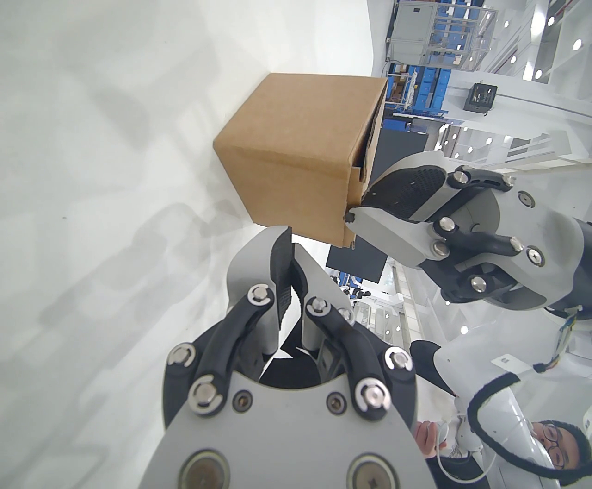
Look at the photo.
For my depth test, please say which of pixel (455, 118) and pixel (332, 201) is the farther object. pixel (455, 118)
For my depth test, please say which of the carton located at (296, 153) and pixel (458, 68) is the farther object. pixel (458, 68)
For my depth test, please say which of pixel (302, 243) and pixel (518, 181) is the farther object. pixel (302, 243)
